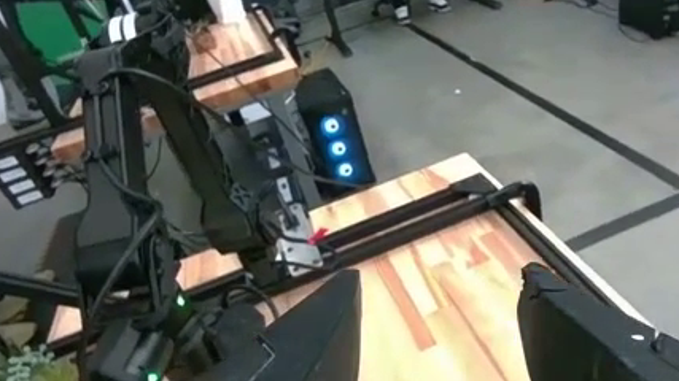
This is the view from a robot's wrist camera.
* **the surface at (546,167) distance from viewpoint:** 2.35 metres.
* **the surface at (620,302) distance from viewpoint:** 0.57 metres.
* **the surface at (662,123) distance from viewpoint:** 2.38 metres.
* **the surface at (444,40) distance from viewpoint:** 4.20 metres.
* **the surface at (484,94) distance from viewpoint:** 3.16 metres.
